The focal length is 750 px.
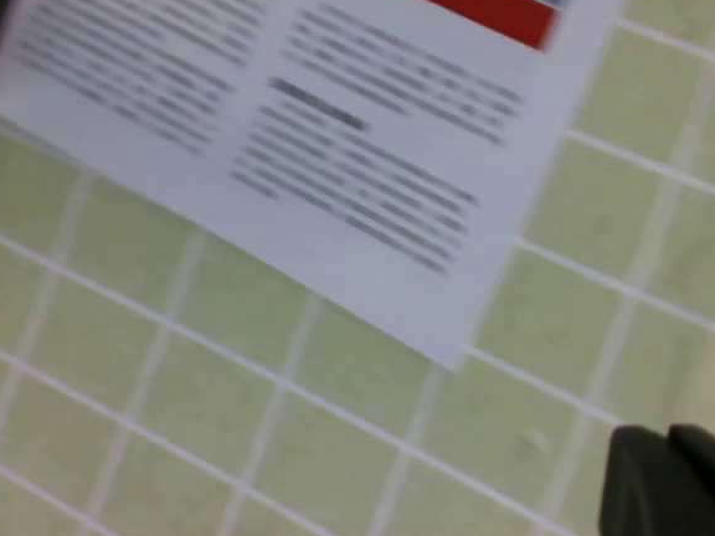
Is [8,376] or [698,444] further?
[8,376]

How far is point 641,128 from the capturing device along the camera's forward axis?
263mm

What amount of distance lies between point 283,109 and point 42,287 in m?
0.119

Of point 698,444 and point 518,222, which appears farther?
point 518,222

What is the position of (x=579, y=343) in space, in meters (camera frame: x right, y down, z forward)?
(0.077, 0.026, 0.261)

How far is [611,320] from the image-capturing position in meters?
0.260

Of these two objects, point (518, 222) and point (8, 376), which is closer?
point (518, 222)

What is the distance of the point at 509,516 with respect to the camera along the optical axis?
0.261 meters

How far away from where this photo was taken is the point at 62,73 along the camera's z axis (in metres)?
0.303

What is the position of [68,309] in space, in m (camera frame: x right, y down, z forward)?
(-0.113, 0.016, 0.298)

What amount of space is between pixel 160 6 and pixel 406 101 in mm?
104

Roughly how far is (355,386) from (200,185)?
3.82 inches

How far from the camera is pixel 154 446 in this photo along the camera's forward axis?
0.288 m

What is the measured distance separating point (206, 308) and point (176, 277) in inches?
0.67

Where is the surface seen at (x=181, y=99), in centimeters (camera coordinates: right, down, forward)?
(-6.8, -6.5, 29.3)

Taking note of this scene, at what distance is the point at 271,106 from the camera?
0.940 feet

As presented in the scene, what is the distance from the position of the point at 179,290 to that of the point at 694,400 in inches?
7.42

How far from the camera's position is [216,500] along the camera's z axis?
0.925 ft

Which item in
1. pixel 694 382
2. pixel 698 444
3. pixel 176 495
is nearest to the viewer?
pixel 698 444

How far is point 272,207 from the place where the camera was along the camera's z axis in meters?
0.284

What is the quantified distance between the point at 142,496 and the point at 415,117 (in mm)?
176

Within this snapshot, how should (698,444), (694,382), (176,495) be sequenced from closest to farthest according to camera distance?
(698,444) → (694,382) → (176,495)

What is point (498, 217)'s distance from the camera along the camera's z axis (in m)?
0.269
